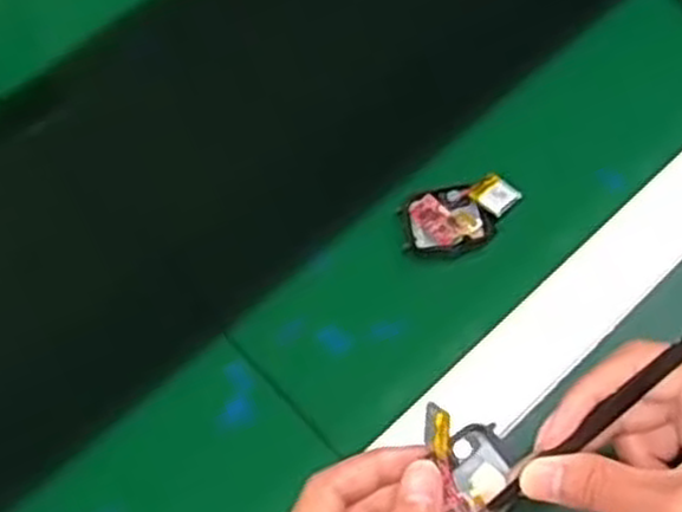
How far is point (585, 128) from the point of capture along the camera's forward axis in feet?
1.617

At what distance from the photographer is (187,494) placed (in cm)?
44.2

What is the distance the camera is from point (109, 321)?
916 mm

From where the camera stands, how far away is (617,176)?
0.476 metres

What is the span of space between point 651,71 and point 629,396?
240 mm

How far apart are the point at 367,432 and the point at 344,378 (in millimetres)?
28

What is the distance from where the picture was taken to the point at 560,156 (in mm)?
484

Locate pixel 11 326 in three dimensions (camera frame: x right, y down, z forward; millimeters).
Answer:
(-288, 65, 874)

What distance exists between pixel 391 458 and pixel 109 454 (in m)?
0.145

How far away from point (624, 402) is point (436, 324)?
5.12 inches

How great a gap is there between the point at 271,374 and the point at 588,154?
0.203m

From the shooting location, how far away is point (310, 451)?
44.2 cm

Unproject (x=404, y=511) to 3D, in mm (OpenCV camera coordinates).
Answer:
(26, 101, 358)

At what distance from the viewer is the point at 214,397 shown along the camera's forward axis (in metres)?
0.455

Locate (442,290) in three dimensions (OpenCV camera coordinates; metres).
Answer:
(0.053, 0.017, 0.458)

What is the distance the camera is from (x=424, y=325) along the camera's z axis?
1.487 feet

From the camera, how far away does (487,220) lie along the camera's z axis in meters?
0.467
